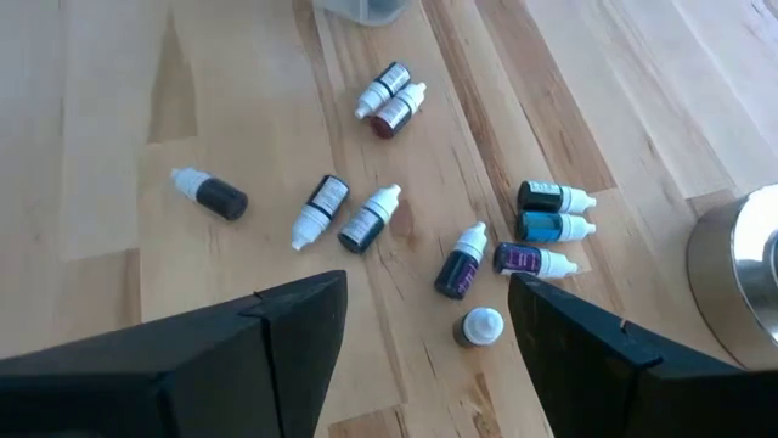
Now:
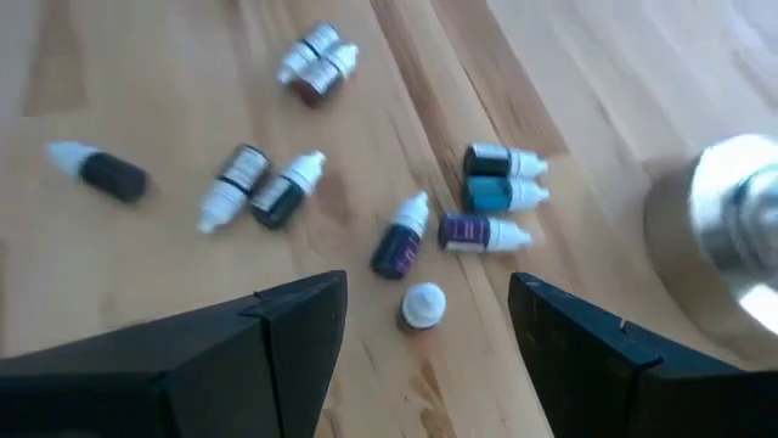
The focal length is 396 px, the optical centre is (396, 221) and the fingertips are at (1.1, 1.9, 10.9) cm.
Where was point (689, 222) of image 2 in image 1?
[729, 258]
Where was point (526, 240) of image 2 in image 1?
[574, 270]
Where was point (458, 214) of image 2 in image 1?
[513, 243]
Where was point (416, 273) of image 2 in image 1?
[474, 295]
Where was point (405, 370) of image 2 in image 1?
[461, 379]
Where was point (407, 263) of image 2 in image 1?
[467, 285]
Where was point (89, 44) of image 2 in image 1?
[199, 82]
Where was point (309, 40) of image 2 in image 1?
[384, 80]
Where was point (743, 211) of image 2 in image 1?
out of view
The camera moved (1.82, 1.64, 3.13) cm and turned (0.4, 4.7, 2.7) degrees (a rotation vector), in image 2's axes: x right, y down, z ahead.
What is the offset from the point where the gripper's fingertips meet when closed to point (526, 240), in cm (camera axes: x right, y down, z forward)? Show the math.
Same point in image 1: (574, 270)
Lens distortion: small
With the camera's turn undone = (574, 270) rotated by (-0.4, -4.7, -2.7) degrees = (538, 264)
Disparity in y = 264 - 240 = 24 px
Pixels from centre = 264 - 221 = 43 px
Depth = (focal length * move down - pixels from centre * move ahead) / disparity = (396 * 1.64 - 43 * 3.13) / 24 = (649.44 - 134.59) / 24 = 514.85 / 24 = 21.5 cm
Right of the camera = (x - centre x) * depth / focal length = (526 - 396) * 21.5 / 396 = 7.1 cm
Down from the camera = (y - centre y) * depth / focal length = (240 - 221) * 21.5 / 396 = 1.0 cm
Offset = (right, down, depth) - fingertips = (7.1, 1.0, 21.5) - (1.1, 1.9, 10.9) = (6.0, -0.9, 10.6) cm
Between the fingers? no
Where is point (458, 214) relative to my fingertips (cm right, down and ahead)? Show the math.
Same point in image 1: (513, 243)
Lens distortion: small
With the camera's turn undone = (513, 243) rotated by (-0.4, -4.7, -2.7) degrees = (479, 241)
Disparity in y = 241 - 214 = 27 px
Pixels from centre = 241 - 221 = 20 px
Depth = (focal length * move down - pixels from centre * move ahead) / disparity = (396 * 1.64 - 20 * 3.13) / 27 = (649.44 - 62.6) / 27 = 586.84 / 27 = 21.7 cm
Right of the camera = (x - centre x) * depth / focal length = (458 - 396) * 21.7 / 396 = 3.4 cm
Down from the camera = (y - centre y) * depth / focal length = (214 - 221) * 21.7 / 396 = -0.4 cm
Offset = (right, down, depth) - fingertips = (3.4, -0.4, 21.7) - (1.1, 1.9, 10.9) = (2.3, -2.3, 10.8) cm
Between the fingers? no
